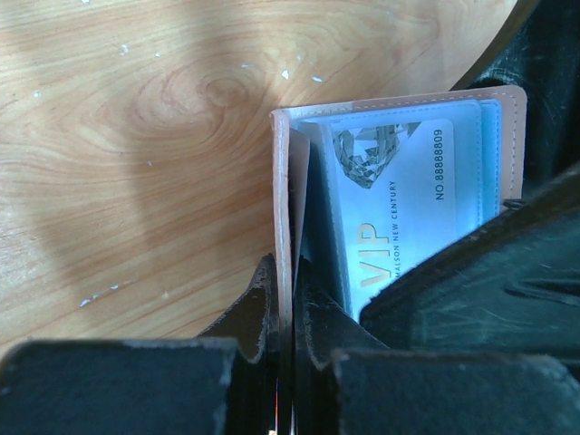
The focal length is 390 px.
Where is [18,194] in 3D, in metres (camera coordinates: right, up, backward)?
(-0.078, 0.007, -0.112)

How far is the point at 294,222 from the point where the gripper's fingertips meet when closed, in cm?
4.1

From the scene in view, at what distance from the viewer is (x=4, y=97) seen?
4.21 inches

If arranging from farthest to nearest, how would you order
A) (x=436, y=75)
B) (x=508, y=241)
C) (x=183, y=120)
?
(x=436, y=75) > (x=183, y=120) > (x=508, y=241)

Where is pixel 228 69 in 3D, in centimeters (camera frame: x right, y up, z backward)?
(-2.1, 5.1, -13.6)

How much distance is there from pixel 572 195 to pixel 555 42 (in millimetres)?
88

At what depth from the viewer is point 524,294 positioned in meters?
0.078

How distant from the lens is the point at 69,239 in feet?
0.396

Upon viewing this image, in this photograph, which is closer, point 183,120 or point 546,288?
point 546,288

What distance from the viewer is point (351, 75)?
0.162m

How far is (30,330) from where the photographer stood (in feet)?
0.393

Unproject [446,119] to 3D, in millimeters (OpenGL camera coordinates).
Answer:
(55, 34, -136)

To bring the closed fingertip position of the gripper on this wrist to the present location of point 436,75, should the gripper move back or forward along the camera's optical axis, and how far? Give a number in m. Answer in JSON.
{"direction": "forward", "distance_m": 0.036}

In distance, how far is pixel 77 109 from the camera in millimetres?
116

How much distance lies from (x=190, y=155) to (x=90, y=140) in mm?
31

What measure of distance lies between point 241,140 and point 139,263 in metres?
0.056

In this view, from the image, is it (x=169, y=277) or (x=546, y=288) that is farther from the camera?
(x=169, y=277)

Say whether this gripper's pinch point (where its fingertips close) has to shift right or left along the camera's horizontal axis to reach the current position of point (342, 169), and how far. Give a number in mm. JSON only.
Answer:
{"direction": "right", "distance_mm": 20}

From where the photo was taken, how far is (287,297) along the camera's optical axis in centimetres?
9.9

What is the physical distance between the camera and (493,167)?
0.448 ft

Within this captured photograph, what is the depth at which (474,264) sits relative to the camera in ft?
0.259

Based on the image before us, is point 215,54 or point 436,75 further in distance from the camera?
point 436,75

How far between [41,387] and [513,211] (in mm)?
82

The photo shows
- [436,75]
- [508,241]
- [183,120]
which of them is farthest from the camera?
[436,75]

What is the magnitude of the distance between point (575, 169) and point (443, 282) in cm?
3.2

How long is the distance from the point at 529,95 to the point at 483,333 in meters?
0.092

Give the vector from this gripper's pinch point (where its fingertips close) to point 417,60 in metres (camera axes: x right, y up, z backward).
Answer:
(0.059, 0.091, -0.029)
